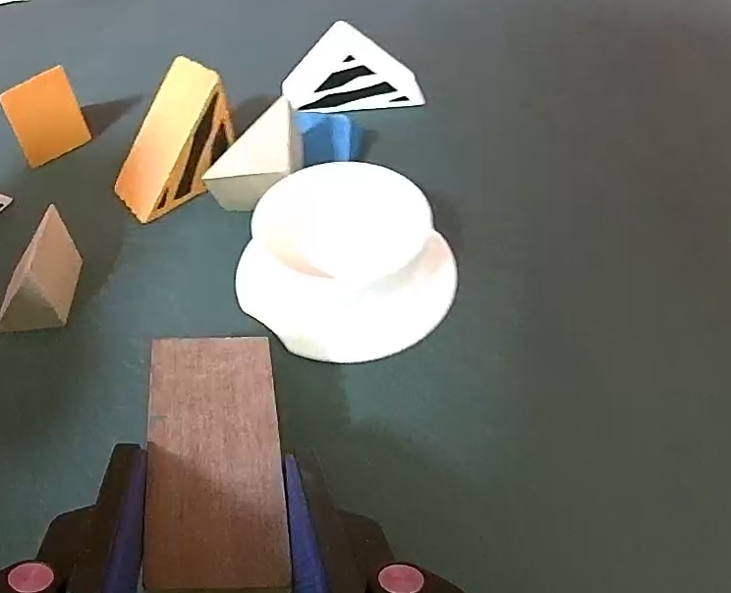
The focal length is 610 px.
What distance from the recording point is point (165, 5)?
1.167ft

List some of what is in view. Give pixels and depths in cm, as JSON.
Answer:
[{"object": "brown wooden rectangular block", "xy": [217, 466], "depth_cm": 11.6}]

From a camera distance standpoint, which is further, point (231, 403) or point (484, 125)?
point (484, 125)

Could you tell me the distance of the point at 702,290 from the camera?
0.178 m

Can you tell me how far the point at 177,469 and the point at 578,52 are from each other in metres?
0.279

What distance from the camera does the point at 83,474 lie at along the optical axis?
141mm

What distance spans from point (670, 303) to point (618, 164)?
0.070 m

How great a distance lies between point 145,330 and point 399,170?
10.7 cm

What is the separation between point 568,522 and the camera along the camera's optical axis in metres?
0.132

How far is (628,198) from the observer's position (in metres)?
0.207

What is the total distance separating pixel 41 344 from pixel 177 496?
0.091 meters

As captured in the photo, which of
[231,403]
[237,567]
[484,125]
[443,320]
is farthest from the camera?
[484,125]

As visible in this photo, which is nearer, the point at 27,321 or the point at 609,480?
the point at 609,480

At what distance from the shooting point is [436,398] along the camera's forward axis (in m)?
0.156

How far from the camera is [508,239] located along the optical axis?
19.4 centimetres

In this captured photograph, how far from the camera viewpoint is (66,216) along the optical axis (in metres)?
0.211

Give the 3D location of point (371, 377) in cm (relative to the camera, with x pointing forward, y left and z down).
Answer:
(16.1, -0.2, 2.1)

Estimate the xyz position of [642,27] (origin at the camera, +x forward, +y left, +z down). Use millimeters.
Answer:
(310, -173, -154)
